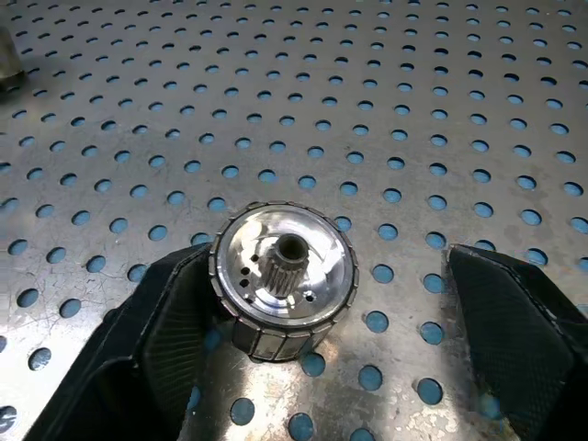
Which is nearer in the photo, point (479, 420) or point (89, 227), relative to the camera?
point (479, 420)

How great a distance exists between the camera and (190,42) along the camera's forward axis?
186mm

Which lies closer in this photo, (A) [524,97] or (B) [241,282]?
(B) [241,282]

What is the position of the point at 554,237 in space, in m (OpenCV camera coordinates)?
(0.087, 0.004, 0.115)

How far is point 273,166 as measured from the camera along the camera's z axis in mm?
135

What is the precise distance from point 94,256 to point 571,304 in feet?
0.41

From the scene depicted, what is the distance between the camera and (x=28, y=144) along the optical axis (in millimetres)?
148

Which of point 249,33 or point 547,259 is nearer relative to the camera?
point 547,259

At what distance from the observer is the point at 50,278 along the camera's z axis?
0.11m

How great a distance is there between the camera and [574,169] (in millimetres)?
130

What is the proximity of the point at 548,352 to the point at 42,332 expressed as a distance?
12.1 centimetres

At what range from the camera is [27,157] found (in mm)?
140

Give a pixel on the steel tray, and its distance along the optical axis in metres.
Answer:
[478, 110], 0.150 metres

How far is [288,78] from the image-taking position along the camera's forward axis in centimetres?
16.4

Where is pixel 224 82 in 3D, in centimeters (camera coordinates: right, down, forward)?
(-2.9, -6.5, 16.5)

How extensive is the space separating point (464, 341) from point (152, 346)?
0.266ft

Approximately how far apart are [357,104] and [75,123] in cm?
12.2

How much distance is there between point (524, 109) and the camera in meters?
0.15
